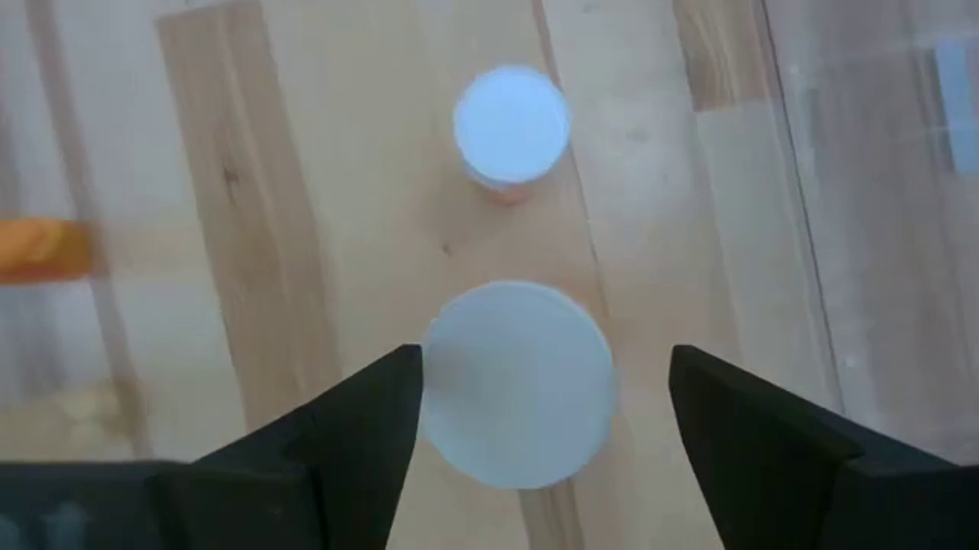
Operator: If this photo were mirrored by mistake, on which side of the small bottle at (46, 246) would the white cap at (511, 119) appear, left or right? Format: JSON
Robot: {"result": "left"}
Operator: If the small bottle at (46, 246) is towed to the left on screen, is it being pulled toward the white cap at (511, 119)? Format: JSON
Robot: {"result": "no"}
